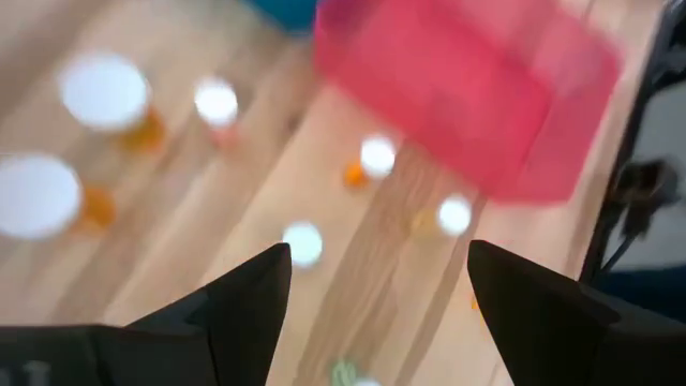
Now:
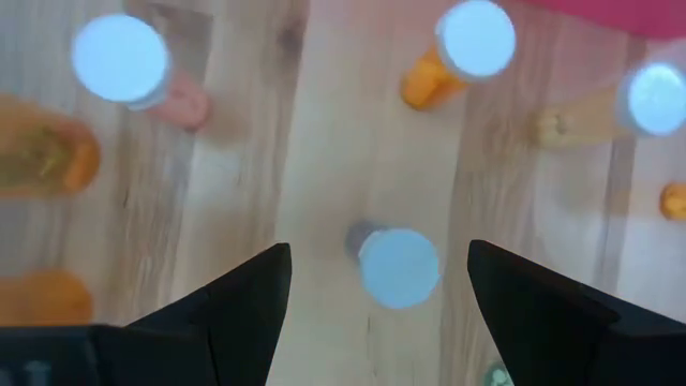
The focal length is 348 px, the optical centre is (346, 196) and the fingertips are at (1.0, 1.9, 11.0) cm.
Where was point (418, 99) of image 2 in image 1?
[348, 182]
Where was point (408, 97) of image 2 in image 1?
[344, 179]
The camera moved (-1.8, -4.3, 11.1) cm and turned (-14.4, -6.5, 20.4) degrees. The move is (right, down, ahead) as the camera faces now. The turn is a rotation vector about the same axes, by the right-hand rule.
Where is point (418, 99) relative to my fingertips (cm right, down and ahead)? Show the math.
Match in image 1: (348, 182)
Lens distortion: small
Corrected for the turn = (348, 182) rotated by (14.4, 6.5, -20.4) degrees = (367, 86)
Parallax in x = 367 − 418 = -51 px
Pixels from centre = 367 − 346 = 21 px
Depth = (focal length × move right − pixels from centre × move ahead) / parallax = (348 × (-1.8) − 21 × 11.1) / (-51) = (-626.4 − 233.1) / (-51) = -859.5 / (-51) = 16.9 cm
Right of the camera = (x − centre x) × depth / focal length = (418 − 346) × 16.9 / 348 = 3.5 cm
Down from the camera = (y − centre y) × depth / focal length = (99 − 196) × 16.9 / 348 = -4.7 cm
Offset = (right, down, depth) − fingertips = (3.5, -4.7, 16.9) − (1.0, 1.9, 11.0) = (2.5, -6.6, 5.9) cm
Between the fingers? no
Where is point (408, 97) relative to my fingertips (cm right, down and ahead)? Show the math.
Match in image 1: (344, 179)
Lens distortion: small
Corrected for the turn = (344, 179) rotated by (14.4, 6.5, -20.4) degrees = (362, 85)
Parallax in x = 362 − 408 = -46 px
Pixels from centre = 362 − 346 = 16 px
Depth = (focal length × move right − pixels from centre × move ahead) / parallax = (348 × (-1.8) − 16 × 11.1) / (-46) = (-626.4 − 177.6) / (-46) = -804 / (-46) = 17.5 cm
Right of the camera = (x − centre x) × depth / focal length = (408 − 346) × 17.5 / 348 = 3.1 cm
Down from the camera = (y − centre y) × depth / focal length = (97 − 196) × 17.5 / 348 = -5.0 cm
Offset = (right, down, depth) − fingertips = (3.1, -5.0, 17.5) − (1.0, 1.9, 11.0) = (2.1, -6.9, 6.5) cm
Between the fingers? no
